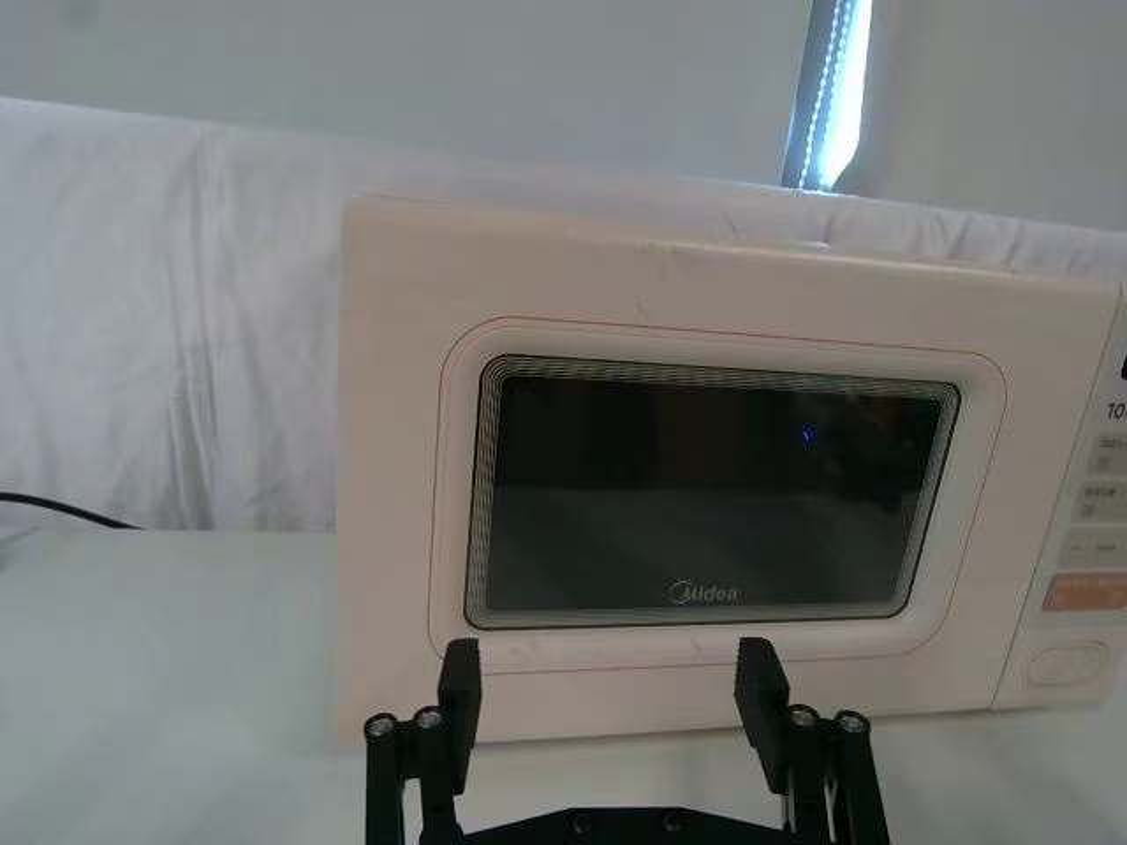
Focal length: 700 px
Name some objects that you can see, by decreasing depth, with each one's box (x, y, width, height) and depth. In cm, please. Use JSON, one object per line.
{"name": "white cloth", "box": [0, 100, 1127, 430], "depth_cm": 54.7}
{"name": "pink microwave oven", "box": [338, 199, 789, 540], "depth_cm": 30.4}

